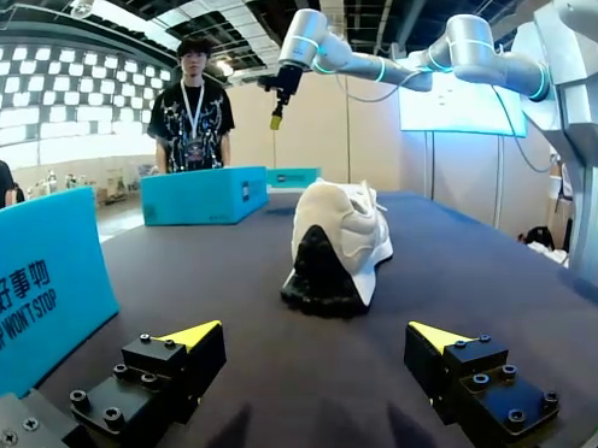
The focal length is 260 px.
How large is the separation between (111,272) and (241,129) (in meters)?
2.639

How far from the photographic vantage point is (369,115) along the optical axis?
86.50 inches

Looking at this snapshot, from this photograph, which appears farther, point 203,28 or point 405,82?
point 203,28

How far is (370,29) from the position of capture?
485.1 centimetres

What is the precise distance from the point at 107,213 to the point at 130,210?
592 millimetres

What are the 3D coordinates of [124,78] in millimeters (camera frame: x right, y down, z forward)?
(-4826, -3958, 4897)

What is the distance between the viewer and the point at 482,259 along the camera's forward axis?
32.3cm

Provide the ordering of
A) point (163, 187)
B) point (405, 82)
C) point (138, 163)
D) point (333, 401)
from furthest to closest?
1. point (138, 163)
2. point (405, 82)
3. point (163, 187)
4. point (333, 401)

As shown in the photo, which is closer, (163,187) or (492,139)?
(163,187)

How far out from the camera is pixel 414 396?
0.124 meters

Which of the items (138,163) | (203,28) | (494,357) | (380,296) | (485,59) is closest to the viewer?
(494,357)

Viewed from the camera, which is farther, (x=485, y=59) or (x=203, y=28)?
(x=203, y=28)

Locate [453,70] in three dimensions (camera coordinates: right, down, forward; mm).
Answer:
(375, -387, 461)

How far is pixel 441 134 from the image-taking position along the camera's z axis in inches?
80.35

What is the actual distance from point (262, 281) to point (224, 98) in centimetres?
132.5

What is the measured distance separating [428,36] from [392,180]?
492.6 cm

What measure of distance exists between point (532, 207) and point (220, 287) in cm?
313.2

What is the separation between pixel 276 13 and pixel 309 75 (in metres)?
4.335

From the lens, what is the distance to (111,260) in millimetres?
383

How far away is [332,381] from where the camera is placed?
15.0 cm

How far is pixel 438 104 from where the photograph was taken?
1596 mm

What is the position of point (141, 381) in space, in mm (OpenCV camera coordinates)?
(-50, 48, 56)

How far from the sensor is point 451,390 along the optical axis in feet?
0.187
